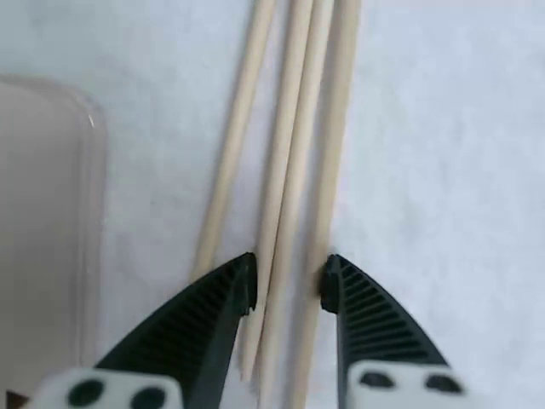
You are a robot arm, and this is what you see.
Distance (the spot at pixel (363,179), the spot at pixel (221,323)) (millimetres) ... 72
depth at the spot at pixel (417,52) (millimetres) ... 129
the spot at pixel (363,179) distance from viewpoint (millimetres) ... 140
depth to the spot at pixel (468,65) (millimetres) ... 128
sensor-to-spot at pixel (482,281) distance (millimetres) ... 142
farther of the spot at pixel (394,146) and the spot at pixel (221,323) ... spot at pixel (394,146)
estimated 3D distance, the spot at pixel (417,52) to the spot at pixel (482,281) (millimetres) ... 85
